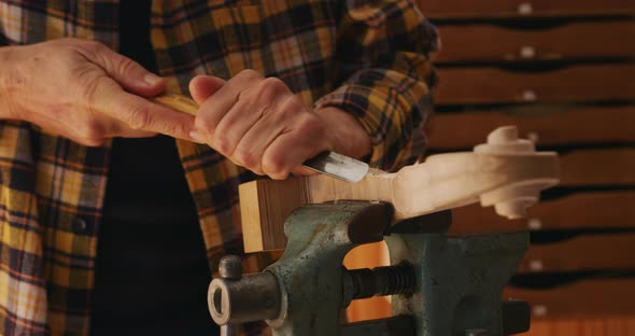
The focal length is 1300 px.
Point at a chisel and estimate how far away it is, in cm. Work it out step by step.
Position in the image: (314, 164)
Opposite edges: (155, 97), (364, 175)
Apparent size = √((364 - 155)² + (175 - 97)²) = 223 px
True size ≈ 18.4 cm
Depth = focal length · true size / apparent size = 1300 · 18.4 / 223 = 107.3 cm
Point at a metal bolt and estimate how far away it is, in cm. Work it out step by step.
Position in the image: (382, 280)
Opposite edges: (351, 283), (414, 278)
Apparent size = √((414 - 351)² + (283 - 278)²) = 63 px
True size ≈ 4.9 cm
Depth = focal length · true size / apparent size = 1300 · 4.9 / 63 = 101.1 cm
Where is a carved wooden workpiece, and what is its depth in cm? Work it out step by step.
Position in the image: (411, 187)
Opposite edges: (241, 213), (558, 166)
Apparent size = √((558 - 241)² + (213 - 166)²) = 320 px
True size ≈ 23.0 cm
Depth = focal length · true size / apparent size = 1300 · 23.0 / 320 = 93.4 cm
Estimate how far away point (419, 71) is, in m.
1.487
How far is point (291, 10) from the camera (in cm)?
141.8
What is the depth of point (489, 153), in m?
0.889
